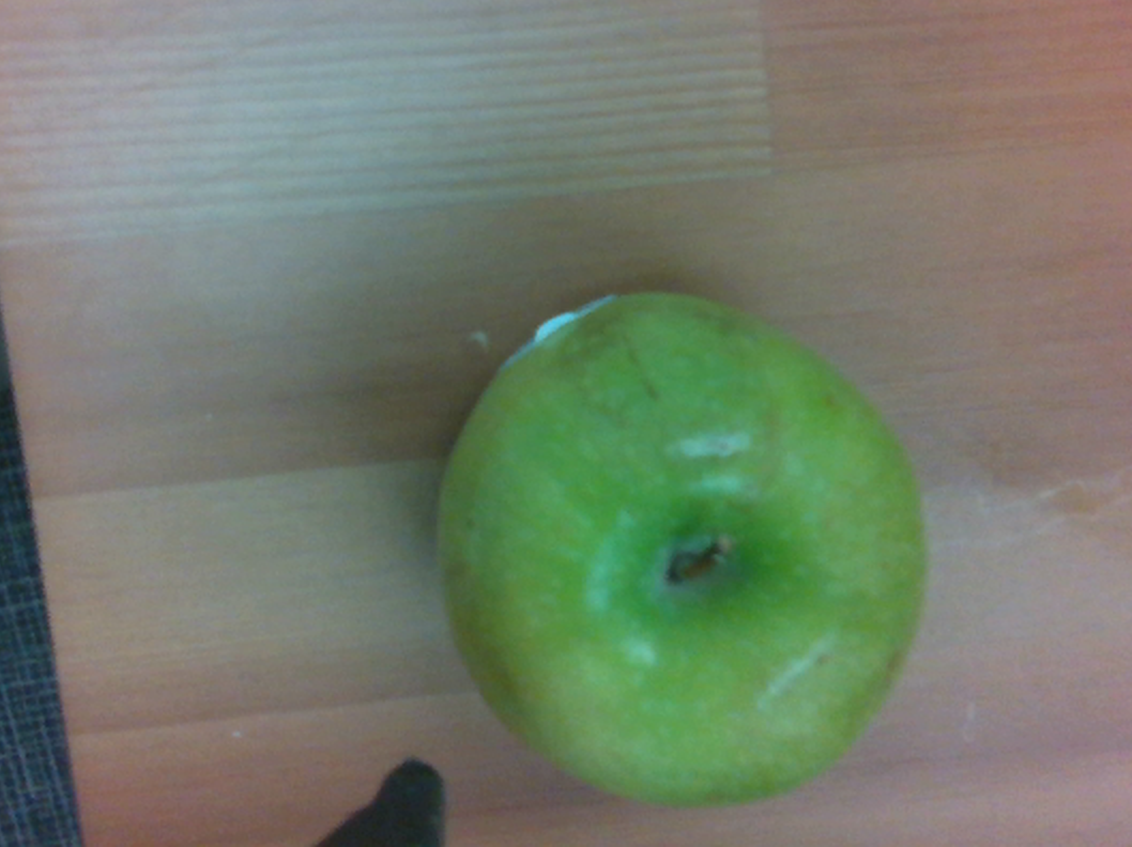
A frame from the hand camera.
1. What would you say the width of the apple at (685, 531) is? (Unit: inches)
Best guess: 2.7 inches.
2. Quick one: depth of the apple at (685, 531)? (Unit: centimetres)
Around 17.5 centimetres.
